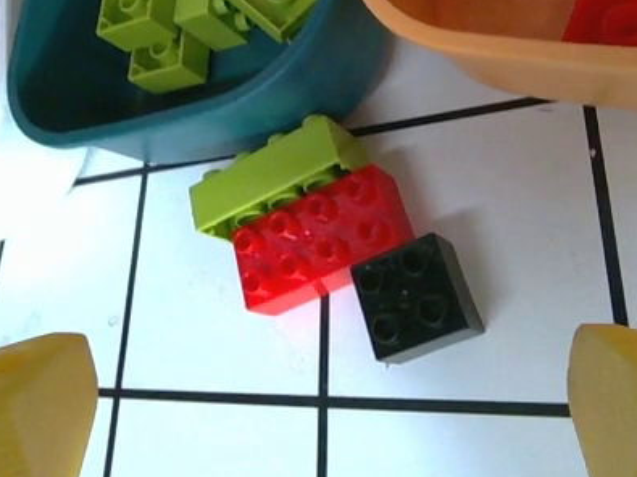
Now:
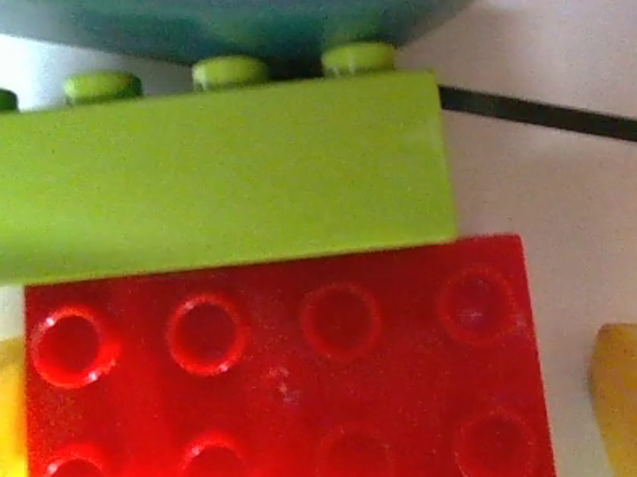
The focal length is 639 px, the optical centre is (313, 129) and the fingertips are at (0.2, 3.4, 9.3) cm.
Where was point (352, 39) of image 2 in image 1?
[309, 113]
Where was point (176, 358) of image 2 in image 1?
[272, 234]
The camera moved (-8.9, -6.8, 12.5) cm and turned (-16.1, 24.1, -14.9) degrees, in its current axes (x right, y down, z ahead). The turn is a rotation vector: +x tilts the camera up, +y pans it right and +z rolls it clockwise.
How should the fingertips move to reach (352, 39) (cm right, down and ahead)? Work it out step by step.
Match in image 1: (309, 113)
Lens distortion: small
With the camera's turn undone = (309, 113) rotated by (16.1, -24.1, 14.9) degrees = (47, -124)
Shift in x = 47 - 352 = -305 px
Pixels from centre = 47 - 313 = -266 px
Depth = (focal length · move right - pixels from centre · move ahead) / shift = (639 · (-8.9) - (-266) · 12.5) / (-305) = (-5687.1 - (-3325)) / (-305) = -2362.1 / (-305) = 7.7 cm
Right of the camera = (x - centre x) · depth / focal length = (352 - 313) · 7.7 / 639 = 0.5 cm
Down from the camera = (y - centre y) · depth / focal length = (39 - 129) · 7.7 / 639 = -1.1 cm
From the fingertips = (right, down, depth) - fingertips = (0.5, -1.1, 7.7) - (0.2, 3.4, 9.3) = (0.3, -4.5, -1.6) cm
Between the fingers? no
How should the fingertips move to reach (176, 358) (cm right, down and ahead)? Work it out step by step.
Match in image 1: (272, 234)
Lens distortion: small
With the camera's turn undone = (272, 234) rotated by (16.1, -24.1, 14.9) degrees = (-27, 0)
Shift in y = 0 - 358 = -358 px
Pixels from centre = 0 - 129 = -129 px
Depth = (focal length · move down - pixels from centre · move ahead) / shift = (639 · (-6.8) - (-129) · 12.5) / (-358) = (-4345.2 - (-1612.5)) / (-358) = -2732.7 / (-358) = 7.6 cm
Right of the camera = (x - centre x) · depth / focal length = (176 - 313) · 7.6 / 639 = -1.6 cm
Down from the camera = (y - centre y) · depth / focal length = (358 - 129) · 7.6 / 639 = 2.7 cm
From the fingertips = (right, down, depth) - fingertips = (-1.6, 2.7, 7.6) - (0.2, 3.4, 9.3) = (-1.8, -0.7, -1.7) cm
Between the fingers? maybe
